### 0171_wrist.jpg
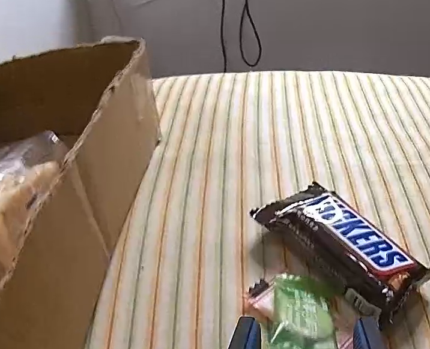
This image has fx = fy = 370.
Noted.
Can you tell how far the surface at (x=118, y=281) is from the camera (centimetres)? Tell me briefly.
Roughly 15.9 cm from the viewpoint.
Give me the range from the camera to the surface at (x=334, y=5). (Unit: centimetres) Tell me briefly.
I'd say 52.4 cm.
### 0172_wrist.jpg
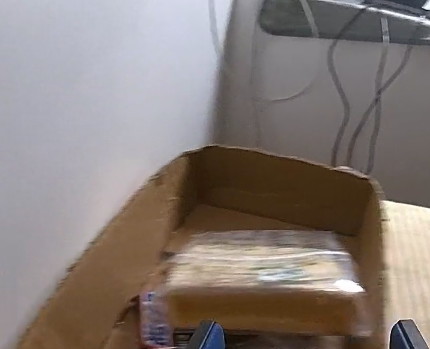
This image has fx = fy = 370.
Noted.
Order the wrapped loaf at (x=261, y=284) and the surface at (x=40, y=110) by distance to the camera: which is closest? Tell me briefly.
The wrapped loaf at (x=261, y=284) is closer.
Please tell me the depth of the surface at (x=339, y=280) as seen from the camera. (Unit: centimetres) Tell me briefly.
I'd estimate 19.0 cm.
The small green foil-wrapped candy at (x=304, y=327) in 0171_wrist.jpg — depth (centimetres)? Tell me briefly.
Around 11.4 cm.
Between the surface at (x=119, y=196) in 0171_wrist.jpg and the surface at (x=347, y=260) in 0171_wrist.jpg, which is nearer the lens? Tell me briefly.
The surface at (x=347, y=260) in 0171_wrist.jpg is in front.
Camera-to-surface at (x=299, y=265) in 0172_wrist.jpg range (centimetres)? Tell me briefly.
The surface at (x=299, y=265) in 0172_wrist.jpg sits about 20.8 cm away.
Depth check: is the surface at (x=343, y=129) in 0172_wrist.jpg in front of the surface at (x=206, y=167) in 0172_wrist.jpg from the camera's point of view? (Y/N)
N
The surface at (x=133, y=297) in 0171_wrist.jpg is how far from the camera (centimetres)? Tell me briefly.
The camera is 15.1 cm from the surface at (x=133, y=297) in 0171_wrist.jpg.
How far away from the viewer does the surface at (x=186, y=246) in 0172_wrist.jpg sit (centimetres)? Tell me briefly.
Roughly 24.0 cm from the viewpoint.
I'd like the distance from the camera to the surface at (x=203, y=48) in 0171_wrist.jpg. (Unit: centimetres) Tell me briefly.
Roughly 60.8 cm from the viewpoint.
